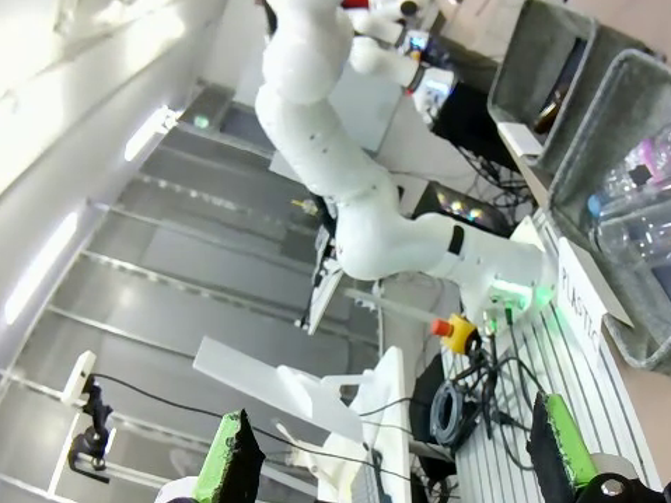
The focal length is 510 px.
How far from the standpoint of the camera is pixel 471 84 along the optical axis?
1710mm

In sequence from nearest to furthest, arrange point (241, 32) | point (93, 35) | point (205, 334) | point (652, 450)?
1. point (652, 450)
2. point (93, 35)
3. point (205, 334)
4. point (241, 32)

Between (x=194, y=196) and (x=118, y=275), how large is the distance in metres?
1.100

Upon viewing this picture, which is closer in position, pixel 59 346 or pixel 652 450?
pixel 652 450

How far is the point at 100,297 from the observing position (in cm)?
314.7

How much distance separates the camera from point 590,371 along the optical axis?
0.667 metres

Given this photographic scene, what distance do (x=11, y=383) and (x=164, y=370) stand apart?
0.983 m

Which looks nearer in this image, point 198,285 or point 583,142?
point 583,142

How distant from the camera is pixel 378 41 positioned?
1.758 m

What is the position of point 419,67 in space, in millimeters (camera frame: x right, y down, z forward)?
(296, -679, 1774)

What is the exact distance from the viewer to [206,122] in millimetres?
5049

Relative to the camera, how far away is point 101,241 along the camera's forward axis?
3.504 meters

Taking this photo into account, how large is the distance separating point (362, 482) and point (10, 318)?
8.617ft

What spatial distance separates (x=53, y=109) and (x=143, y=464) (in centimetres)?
204.1

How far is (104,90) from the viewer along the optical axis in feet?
10.150

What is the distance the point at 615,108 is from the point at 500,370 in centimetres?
56.9

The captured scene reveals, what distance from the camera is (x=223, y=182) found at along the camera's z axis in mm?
4437

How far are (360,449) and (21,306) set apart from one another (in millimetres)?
2580

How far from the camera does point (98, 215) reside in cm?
361.0

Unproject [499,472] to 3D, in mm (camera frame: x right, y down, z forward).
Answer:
(283, 386, 797)

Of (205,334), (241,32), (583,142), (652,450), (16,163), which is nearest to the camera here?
(652,450)

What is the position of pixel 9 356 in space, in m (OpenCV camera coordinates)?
(-1.997, 0.583, 2.601)
